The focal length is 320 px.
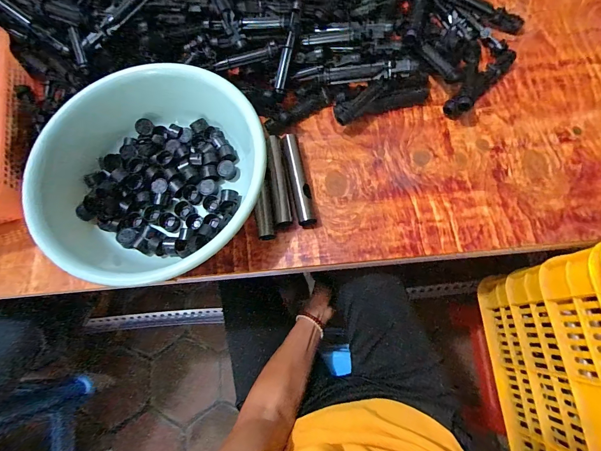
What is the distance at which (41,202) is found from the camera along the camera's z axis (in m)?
0.410

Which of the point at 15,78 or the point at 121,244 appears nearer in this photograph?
the point at 121,244

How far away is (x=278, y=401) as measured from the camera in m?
0.440

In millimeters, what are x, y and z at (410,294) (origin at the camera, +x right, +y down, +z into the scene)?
(339, 212, 991)

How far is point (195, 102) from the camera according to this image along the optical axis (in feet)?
1.536

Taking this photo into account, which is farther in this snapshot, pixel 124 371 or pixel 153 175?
pixel 124 371

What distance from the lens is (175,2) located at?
1.728 ft

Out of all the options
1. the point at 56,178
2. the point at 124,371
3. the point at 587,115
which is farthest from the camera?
the point at 124,371

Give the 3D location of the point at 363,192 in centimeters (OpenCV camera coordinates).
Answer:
(9.1, -4.8, 47.1)

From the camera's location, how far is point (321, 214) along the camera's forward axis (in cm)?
46.4

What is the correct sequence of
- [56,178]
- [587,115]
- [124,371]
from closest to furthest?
[56,178] → [587,115] → [124,371]

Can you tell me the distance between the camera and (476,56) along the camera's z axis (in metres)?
0.503

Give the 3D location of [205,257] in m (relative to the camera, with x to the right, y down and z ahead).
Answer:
(-0.107, 0.037, 0.366)

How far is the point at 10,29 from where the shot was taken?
1.597 feet

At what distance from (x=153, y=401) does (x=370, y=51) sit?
1133 millimetres

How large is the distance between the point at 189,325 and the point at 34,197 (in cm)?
73.8

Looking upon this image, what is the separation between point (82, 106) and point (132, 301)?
2.429 ft

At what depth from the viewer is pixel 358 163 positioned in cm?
48.4

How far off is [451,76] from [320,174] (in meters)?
0.233

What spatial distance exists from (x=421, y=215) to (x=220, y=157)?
30.4 centimetres

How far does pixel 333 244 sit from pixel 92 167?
376mm

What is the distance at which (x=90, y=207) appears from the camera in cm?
46.0
